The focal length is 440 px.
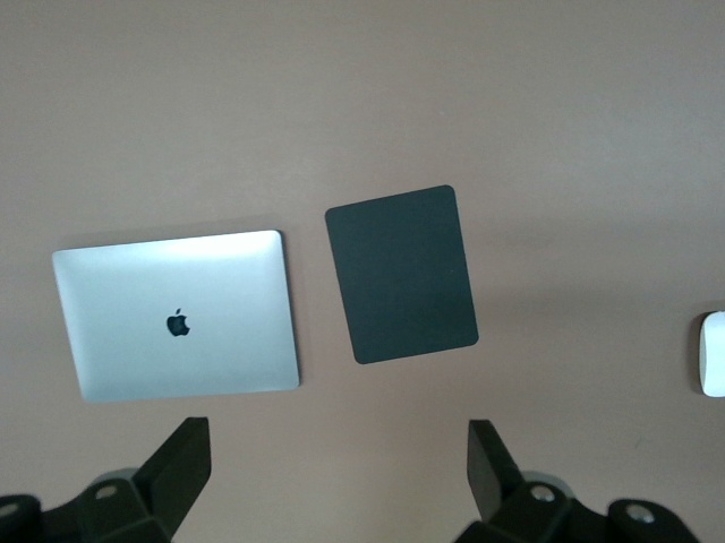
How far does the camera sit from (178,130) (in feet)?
1.78

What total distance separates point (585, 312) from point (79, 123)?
0.68 m

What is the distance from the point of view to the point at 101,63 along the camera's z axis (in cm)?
53.5

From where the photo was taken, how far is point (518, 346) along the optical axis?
22.41 inches

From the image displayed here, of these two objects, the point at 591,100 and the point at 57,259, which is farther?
the point at 57,259

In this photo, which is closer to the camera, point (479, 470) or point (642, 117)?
point (479, 470)

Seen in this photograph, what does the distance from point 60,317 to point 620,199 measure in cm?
74.3

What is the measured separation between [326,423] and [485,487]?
497 millimetres

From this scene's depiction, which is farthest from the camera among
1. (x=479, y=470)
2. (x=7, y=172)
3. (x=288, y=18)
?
(x=7, y=172)

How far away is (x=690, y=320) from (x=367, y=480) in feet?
1.55

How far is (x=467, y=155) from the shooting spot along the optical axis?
534 mm

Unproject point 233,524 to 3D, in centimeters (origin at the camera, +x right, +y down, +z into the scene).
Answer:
(-19.0, 35.8, 62.8)

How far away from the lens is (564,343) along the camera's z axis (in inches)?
22.30

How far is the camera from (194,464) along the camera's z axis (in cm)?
13.8

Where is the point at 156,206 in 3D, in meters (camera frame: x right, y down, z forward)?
(-0.268, -0.090, 0.560)

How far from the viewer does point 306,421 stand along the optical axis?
59.8 centimetres

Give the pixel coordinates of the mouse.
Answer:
[711,354]

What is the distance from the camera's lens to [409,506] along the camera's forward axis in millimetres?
612
